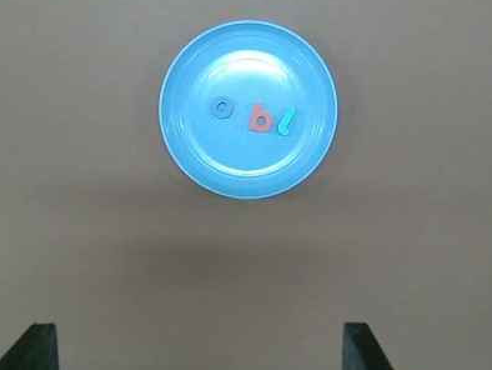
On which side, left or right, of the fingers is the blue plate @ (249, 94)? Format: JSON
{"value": "right"}
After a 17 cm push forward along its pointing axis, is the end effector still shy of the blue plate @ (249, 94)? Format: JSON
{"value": true}
